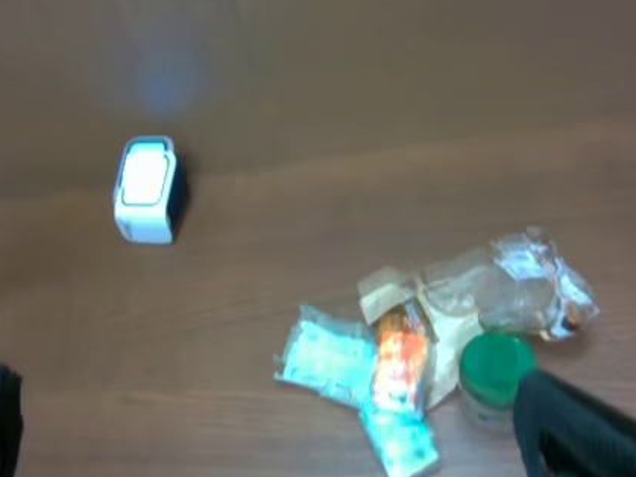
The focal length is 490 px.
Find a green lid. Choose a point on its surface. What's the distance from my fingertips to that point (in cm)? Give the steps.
Where the fingertips would meet: at (278, 393), depth ≈ 9.5 cm
Green lid: at (498, 360), depth ≈ 43.8 cm
Ahead = object depth - fingertip depth = 43.8 - 9.5 = 34.3 cm
Right of the fingertips ≈ 19.6 cm
Down from the fingertips ≈ 9.8 cm
Straight-line distance = sqrt(ahead^2 + right^2 + down^2) = sqrt(34.3^2 + 19.6^2 + 9.8^2) = 40.7 cm
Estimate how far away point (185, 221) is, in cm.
76.9
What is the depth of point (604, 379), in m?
0.48
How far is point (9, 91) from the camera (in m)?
0.77
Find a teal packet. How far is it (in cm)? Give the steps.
Pixel: (399, 433)
Edge pixels: (376, 450), (426, 425)
Size in pixels = sqrt((426 - 376)^2 + (450 - 425)^2) = 56 px
True size ≈ 5.5 cm
Distance from the camera = focal length * true size / size in pixels = 490 * 5.5 / 56 = 48.1 cm
